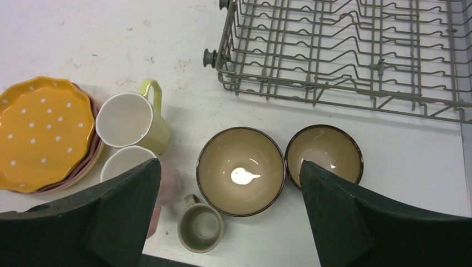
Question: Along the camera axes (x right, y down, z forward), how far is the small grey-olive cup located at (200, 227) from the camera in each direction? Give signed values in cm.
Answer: (-5.4, 15.3, 38.8)

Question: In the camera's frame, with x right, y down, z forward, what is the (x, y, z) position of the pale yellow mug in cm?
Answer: (-15.6, -1.6, 36.3)

